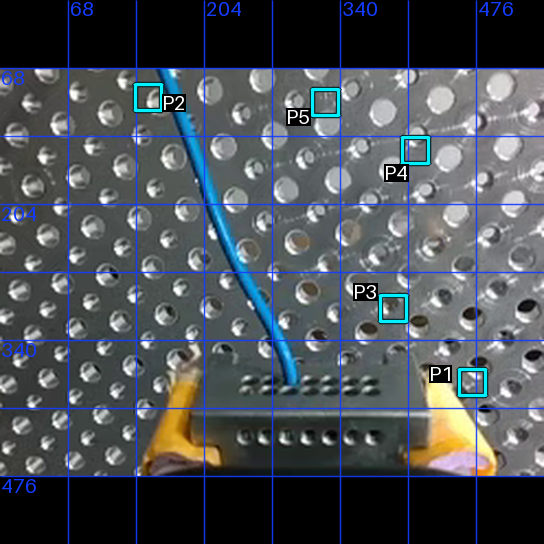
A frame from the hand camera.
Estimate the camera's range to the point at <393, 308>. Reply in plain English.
Depth: 0.252 meters.
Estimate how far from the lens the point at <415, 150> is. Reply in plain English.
It's roughly 0.236 meters from the lens.
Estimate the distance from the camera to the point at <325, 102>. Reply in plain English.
About 0.239 meters from the camera.
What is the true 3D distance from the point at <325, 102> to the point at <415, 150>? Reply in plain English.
That's roughly 0.036 meters.
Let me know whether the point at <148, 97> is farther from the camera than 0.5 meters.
no
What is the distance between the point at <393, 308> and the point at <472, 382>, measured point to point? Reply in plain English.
Around 0.042 meters, point to point.
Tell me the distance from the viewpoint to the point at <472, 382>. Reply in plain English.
Depth: 0.251 meters.
